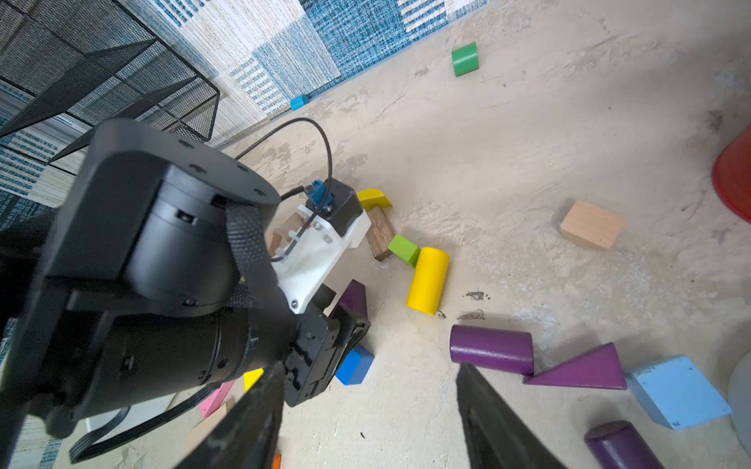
Exercise: find the lateral displacement from the fingertips to the purple wedge at <585, 369>. [millimeters] No need to be exact.
Right by 143 millimeters
How far apart are the jaw tips and the purple cylinder at <492, 349> in millimeters? No need to be exact.
Approx. 152 millimeters
How far in front of the end effector tip, along its axis, is the purple wedge at <585, 369> in millimeters? No need to be exact.
Approx. 58 millimeters
